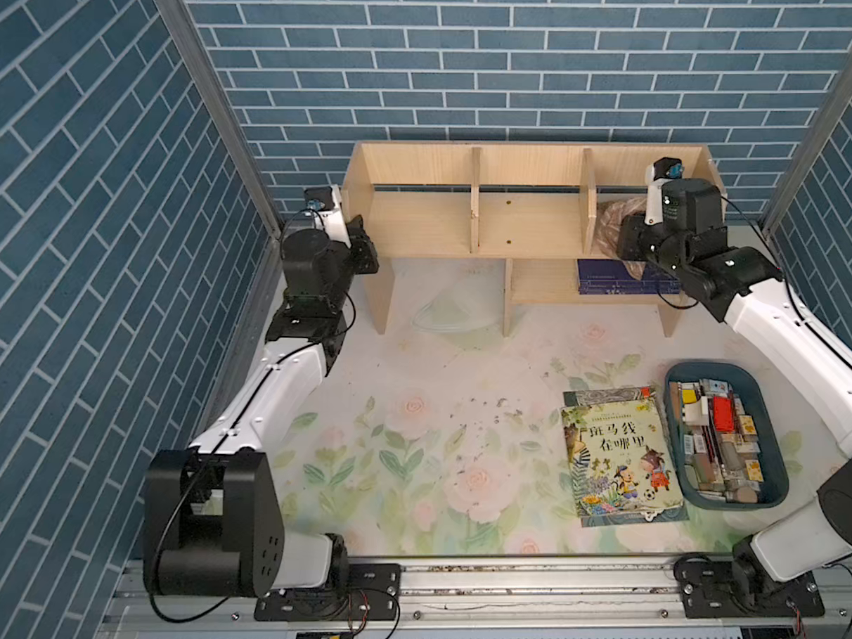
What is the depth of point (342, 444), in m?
0.894
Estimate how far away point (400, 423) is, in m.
0.924
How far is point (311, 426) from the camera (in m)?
0.919
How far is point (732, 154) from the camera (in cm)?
111.7
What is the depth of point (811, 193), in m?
1.123
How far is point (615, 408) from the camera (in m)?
0.924
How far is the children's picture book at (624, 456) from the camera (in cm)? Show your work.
Real span ~ 22.8 cm
Edge pixels: (613, 387), (634, 524)
Apparent span = sqrt((634 - 613)**2 + (524 - 387)**2) = 139 px
Focal length ~ 520 px
Depth = focal length * real span / apparent span = 520 * 22.8 / 139 = 85.3 cm
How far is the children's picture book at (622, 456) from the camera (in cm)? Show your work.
Real span ~ 17.7 cm
Edge pixels: (570, 464), (673, 447)
Apparent span = sqrt((673 - 570)**2 + (464 - 447)**2) = 104 px
Depth = focal length * real span / apparent span = 520 * 17.7 / 104 = 88.5 cm
